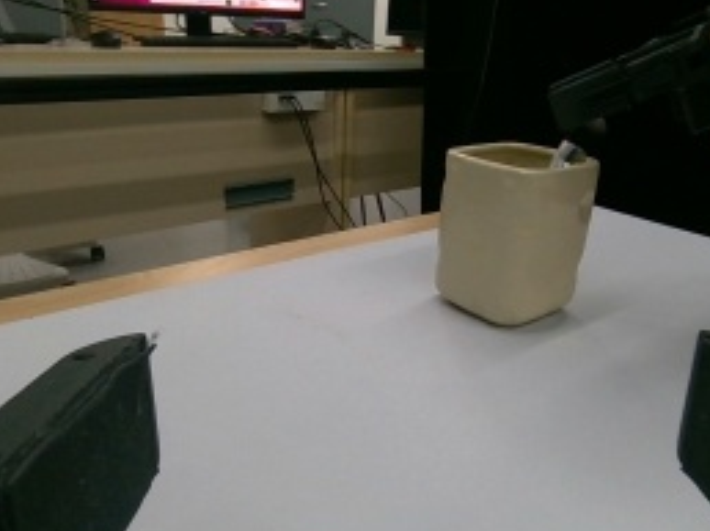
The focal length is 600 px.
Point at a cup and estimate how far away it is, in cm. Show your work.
Location: (515, 202)
Opposite edges: (441, 225), (583, 242)
Size in the image = √((583 − 441)² + (242 − 225)²) = 143 px
Actual size ≈ 9.5 cm
Distance from the camera = focal length × actual size / size in the image = 600 × 9.5 / 143 = 39.9 cm
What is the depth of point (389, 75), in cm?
139.4
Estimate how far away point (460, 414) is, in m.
0.317
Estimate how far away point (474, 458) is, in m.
0.285
